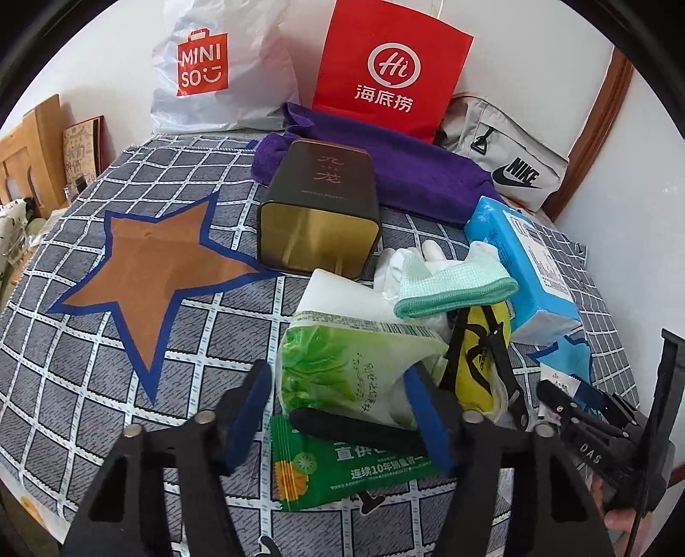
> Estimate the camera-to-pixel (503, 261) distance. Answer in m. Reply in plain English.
Somewhere near 0.216 metres.
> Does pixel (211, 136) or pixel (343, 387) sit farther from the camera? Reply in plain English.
Pixel (211, 136) is more distant.
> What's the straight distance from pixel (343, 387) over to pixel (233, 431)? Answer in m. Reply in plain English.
I get 0.053 metres.
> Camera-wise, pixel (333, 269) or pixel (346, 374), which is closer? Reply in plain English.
Pixel (346, 374) sits closer.
